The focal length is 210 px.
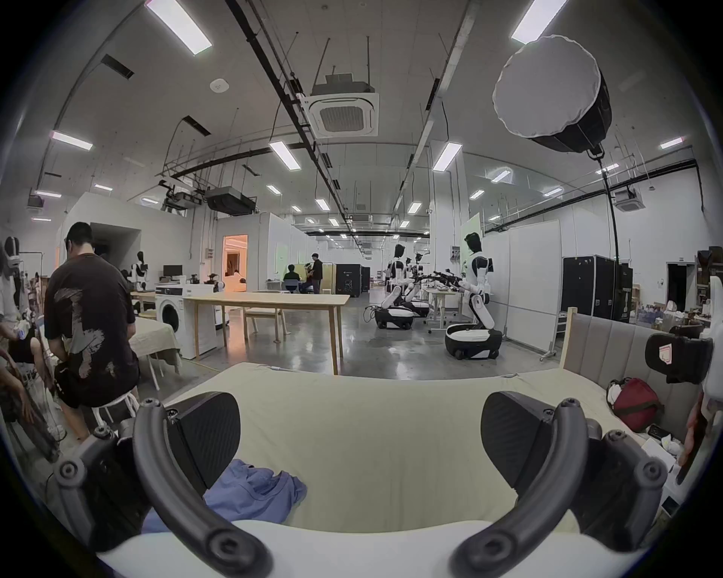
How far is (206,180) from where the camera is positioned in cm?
544.6

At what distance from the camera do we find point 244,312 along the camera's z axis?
2.785 meters

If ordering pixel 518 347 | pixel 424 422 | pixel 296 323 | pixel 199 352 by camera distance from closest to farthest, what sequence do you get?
pixel 424 422 → pixel 199 352 → pixel 518 347 → pixel 296 323

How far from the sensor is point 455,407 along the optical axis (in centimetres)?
73.6

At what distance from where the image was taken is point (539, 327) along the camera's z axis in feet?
7.206

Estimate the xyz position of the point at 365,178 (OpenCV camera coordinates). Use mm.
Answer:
(157, -4320, 7552)

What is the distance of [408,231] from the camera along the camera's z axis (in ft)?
27.759

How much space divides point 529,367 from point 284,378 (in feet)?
8.149

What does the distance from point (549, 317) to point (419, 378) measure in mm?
1915

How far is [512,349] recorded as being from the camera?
2.474m

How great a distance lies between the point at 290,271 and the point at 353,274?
2.644 metres

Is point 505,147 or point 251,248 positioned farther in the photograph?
point 251,248

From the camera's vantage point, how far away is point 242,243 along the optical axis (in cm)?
688.3

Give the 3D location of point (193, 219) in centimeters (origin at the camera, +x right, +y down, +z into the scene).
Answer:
(-592.9, -250.0, 576.9)

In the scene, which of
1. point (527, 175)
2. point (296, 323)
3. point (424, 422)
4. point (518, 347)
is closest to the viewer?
point (424, 422)

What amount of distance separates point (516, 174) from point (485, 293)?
6.759m

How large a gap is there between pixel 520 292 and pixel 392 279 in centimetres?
222.0

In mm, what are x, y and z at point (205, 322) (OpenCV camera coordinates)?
(-1863, 390, 2088)

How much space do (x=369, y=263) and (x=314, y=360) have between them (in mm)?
6541

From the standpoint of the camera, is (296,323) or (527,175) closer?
(296,323)

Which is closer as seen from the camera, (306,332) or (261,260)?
(306,332)

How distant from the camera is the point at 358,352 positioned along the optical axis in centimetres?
271.0

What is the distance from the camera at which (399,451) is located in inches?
20.42
